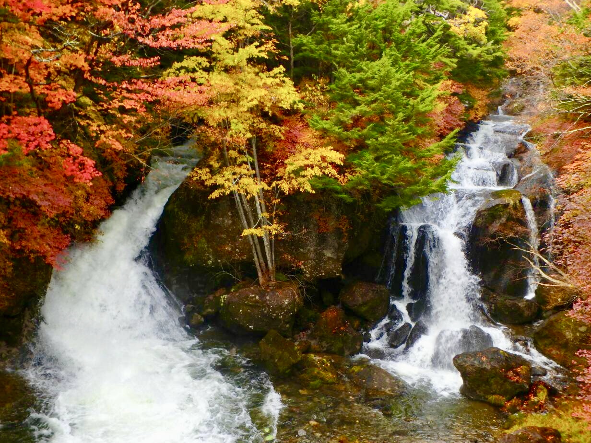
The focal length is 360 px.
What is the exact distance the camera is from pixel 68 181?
8.95 meters

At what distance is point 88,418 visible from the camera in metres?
7.92

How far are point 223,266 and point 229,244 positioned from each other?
83 centimetres

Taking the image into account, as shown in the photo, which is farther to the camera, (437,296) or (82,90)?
(437,296)

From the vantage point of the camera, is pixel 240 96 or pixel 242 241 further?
pixel 242 241

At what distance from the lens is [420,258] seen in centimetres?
1376

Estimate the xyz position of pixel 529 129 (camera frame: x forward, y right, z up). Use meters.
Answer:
(20.19, 12.93, 5.11)

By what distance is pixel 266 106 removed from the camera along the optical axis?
10687mm

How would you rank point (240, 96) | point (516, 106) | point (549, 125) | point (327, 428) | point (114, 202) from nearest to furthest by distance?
point (327, 428) → point (240, 96) → point (114, 202) → point (549, 125) → point (516, 106)

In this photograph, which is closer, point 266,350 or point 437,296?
point 266,350

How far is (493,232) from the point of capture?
44.0ft

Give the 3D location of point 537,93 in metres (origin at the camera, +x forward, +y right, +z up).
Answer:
(20.04, 13.28, 7.05)

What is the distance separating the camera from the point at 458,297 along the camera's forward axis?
42.6 ft

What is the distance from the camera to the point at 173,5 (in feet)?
36.6

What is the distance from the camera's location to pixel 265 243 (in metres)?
11.9

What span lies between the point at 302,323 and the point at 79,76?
32.1 ft

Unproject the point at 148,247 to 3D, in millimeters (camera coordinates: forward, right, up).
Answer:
(12666, -5251, -912)

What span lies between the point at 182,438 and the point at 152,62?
9.25 meters

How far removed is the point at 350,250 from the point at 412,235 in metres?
2.68

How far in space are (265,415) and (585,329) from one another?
9302mm

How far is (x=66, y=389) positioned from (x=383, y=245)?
10997mm

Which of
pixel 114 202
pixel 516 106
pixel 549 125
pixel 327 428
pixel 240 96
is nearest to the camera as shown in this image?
pixel 327 428

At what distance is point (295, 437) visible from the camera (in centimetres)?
784
